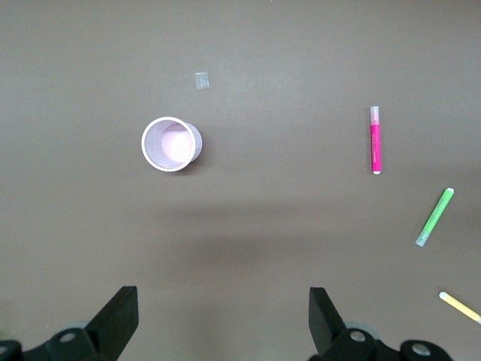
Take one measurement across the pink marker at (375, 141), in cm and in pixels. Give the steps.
Physical size ≈ 13.2 cm
Endpoints: (375, 106), (376, 174)
Size in pixels = √((376 - 375)² + (174 - 106)²) = 68 px
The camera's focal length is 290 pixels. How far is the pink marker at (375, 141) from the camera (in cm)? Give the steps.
Depth = focal length · physical size / size in pixels = 290 · 13.2 / 68 = 56.3 cm
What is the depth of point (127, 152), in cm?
58.1
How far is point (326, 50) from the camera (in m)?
0.548
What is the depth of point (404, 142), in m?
0.575
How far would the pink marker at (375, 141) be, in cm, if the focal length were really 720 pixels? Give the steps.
Depth = focal length · physical size / size in pixels = 720 · 13.2 / 68 = 139.8 cm
